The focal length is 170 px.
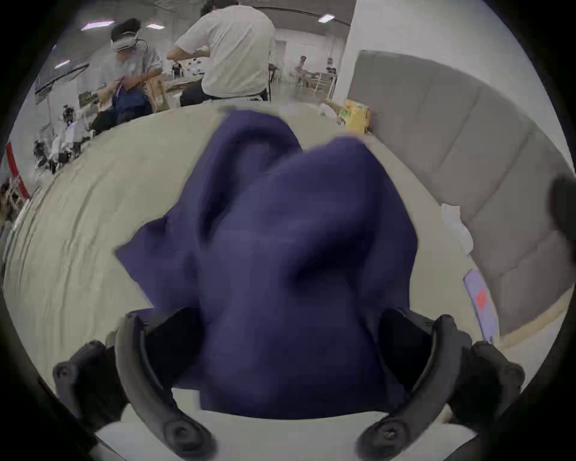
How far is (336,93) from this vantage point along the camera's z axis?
0.974 meters

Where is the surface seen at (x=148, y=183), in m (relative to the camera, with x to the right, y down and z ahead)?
(-0.249, -0.086, 0.230)

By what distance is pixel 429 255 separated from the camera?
0.227 m

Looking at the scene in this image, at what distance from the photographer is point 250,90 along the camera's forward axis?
70.5 cm

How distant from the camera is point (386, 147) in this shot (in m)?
0.505

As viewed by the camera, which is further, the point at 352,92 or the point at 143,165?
the point at 352,92

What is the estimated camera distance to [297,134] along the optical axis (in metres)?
0.413

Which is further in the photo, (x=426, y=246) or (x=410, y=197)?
(x=410, y=197)

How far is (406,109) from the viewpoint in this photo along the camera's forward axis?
36.7 centimetres

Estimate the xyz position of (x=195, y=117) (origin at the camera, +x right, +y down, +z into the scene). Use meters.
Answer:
(-0.325, -0.398, 0.453)

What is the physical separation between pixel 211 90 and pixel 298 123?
624 mm

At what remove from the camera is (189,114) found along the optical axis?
18.95 inches

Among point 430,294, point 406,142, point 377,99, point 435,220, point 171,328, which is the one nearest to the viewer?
point 171,328

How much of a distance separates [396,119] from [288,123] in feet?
1.224

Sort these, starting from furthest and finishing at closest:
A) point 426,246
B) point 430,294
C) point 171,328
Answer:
point 426,246 > point 430,294 > point 171,328

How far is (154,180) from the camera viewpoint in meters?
0.235

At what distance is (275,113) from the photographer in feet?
1.724

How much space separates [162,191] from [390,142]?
67.2 centimetres

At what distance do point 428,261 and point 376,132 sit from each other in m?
0.555

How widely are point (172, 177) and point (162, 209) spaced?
0.078 m

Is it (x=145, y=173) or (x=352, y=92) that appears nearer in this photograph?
(x=145, y=173)

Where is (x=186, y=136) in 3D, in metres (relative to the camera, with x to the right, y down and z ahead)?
(-0.264, -0.247, 0.349)

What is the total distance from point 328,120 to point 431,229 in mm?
538
